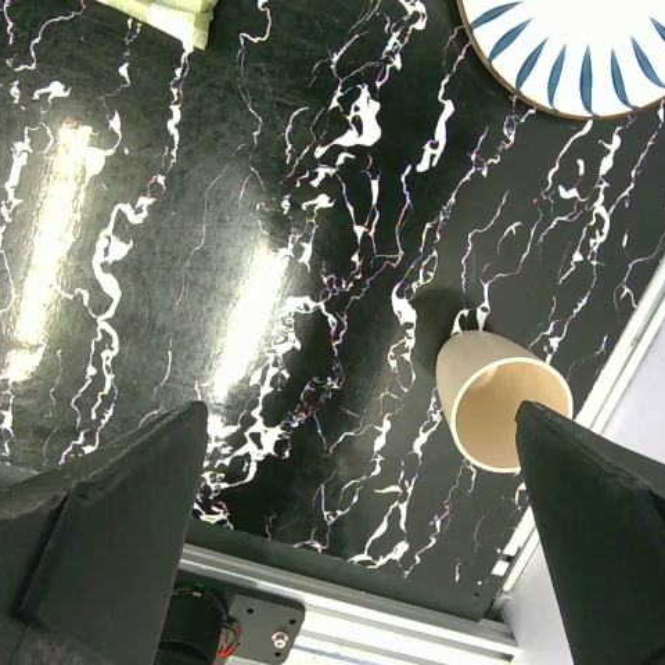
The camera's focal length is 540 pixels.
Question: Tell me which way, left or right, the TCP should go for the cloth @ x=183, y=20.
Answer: Pretty sure it's left.

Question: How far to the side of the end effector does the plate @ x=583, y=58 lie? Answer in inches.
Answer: Around 6.1in to the right.

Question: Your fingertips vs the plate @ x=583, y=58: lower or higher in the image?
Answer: The fingertips are lower in the image.

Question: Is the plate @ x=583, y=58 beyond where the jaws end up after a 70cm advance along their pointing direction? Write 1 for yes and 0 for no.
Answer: 0

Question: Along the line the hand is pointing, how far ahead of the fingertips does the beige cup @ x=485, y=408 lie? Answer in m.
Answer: It's 0.138m.

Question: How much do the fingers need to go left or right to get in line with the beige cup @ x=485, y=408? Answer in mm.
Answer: Around 91mm to the right.

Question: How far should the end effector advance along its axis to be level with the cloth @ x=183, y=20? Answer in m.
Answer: 0.278m more.

